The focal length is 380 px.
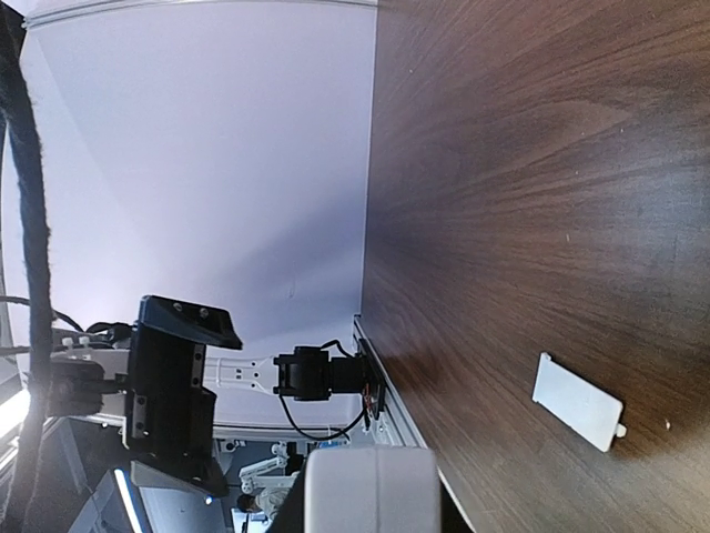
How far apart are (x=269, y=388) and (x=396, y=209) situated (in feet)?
1.09

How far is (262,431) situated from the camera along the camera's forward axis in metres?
0.82

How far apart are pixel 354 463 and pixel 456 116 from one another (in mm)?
301

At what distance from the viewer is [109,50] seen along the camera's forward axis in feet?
2.13

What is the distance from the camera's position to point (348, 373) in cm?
59.9

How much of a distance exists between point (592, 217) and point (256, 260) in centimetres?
70.5

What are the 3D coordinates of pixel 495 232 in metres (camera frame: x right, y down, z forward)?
(0.090, -0.021, 0.238)

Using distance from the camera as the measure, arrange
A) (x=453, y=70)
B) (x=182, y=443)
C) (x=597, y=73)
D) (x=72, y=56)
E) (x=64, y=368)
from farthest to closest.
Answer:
(x=72, y=56) → (x=453, y=70) → (x=182, y=443) → (x=64, y=368) → (x=597, y=73)

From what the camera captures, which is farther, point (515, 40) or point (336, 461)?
point (515, 40)

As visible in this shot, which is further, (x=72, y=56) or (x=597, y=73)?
(x=72, y=56)

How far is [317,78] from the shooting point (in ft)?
2.40

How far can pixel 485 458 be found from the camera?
22.8 centimetres

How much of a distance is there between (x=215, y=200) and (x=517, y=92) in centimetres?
67.2

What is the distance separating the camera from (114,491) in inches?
124.41

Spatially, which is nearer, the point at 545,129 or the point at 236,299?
the point at 545,129

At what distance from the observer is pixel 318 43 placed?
722 millimetres

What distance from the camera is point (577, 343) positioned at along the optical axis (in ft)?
0.50

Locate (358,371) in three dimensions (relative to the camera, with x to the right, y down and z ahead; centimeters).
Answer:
(-0.2, 17.6, 60.5)

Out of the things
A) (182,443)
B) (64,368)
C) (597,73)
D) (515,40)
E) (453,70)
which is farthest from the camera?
(453,70)

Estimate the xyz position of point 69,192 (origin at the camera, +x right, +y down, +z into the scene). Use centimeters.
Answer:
(-68.2, -16.8, 68.8)

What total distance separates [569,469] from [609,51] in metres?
0.20

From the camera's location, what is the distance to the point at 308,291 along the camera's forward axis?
2.615 ft

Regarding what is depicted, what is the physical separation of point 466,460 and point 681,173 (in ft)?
0.80
